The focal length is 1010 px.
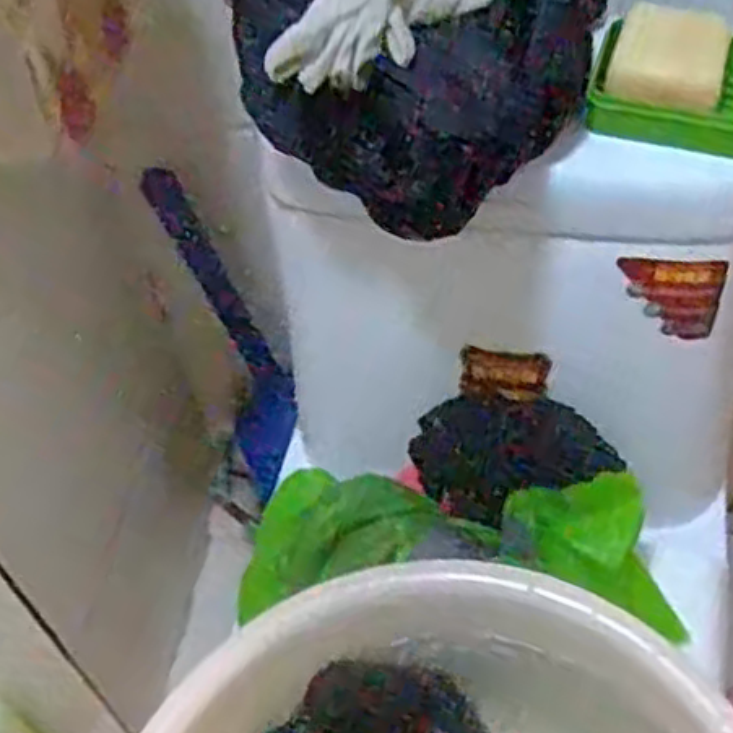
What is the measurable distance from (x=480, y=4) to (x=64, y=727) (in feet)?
2.704

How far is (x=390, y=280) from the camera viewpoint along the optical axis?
2.179 feet

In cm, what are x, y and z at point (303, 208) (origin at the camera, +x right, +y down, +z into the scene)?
(-3.9, -9.9, 63.1)

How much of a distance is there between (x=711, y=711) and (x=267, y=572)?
0.294 m

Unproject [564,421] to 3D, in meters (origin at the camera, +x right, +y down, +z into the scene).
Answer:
(0.136, 0.038, 0.685)

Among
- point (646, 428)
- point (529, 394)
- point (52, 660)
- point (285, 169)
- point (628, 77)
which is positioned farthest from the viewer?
point (52, 660)

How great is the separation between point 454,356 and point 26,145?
1.076 ft

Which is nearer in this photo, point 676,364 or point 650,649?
point 650,649

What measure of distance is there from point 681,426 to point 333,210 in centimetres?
33.5

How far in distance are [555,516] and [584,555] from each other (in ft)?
0.104

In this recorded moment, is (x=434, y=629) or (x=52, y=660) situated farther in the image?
(x=52, y=660)

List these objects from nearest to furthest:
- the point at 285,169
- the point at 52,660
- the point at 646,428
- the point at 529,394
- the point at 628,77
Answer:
the point at 628,77 < the point at 285,169 < the point at 529,394 < the point at 646,428 < the point at 52,660

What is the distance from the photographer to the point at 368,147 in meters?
0.529

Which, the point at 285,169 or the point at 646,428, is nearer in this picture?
the point at 285,169

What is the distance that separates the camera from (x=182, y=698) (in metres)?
0.560

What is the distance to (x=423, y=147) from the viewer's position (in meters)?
0.527

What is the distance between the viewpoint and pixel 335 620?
0.578 meters

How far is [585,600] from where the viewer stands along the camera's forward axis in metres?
0.570

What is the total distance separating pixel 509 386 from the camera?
69.0 cm

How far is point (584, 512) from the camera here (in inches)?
24.98

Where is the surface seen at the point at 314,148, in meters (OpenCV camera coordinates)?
(-0.027, -0.115, 0.533)

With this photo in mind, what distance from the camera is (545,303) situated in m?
0.679

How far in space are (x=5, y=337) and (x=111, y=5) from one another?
0.273m
